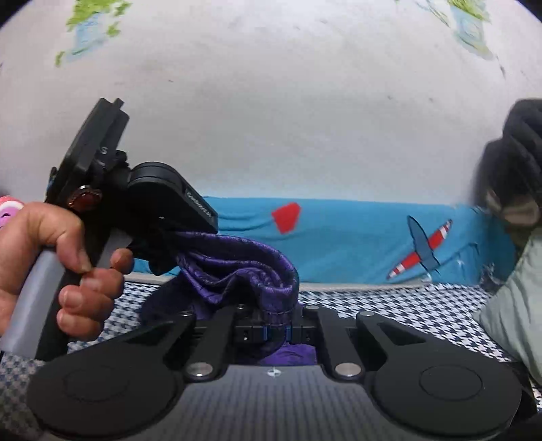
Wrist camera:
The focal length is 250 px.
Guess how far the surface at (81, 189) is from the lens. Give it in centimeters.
11.1
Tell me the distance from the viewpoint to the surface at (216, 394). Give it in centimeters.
4.7
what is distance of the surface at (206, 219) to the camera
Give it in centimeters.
17.2
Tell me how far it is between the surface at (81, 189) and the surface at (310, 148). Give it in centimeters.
49.7
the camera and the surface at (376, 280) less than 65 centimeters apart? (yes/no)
yes
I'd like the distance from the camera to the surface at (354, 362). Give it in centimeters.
5.8
